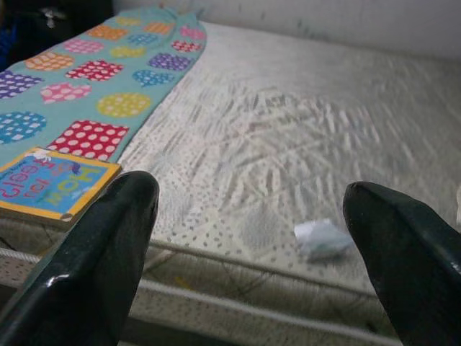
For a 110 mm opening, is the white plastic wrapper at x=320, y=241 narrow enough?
Yes.

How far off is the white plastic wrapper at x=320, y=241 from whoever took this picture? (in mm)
451

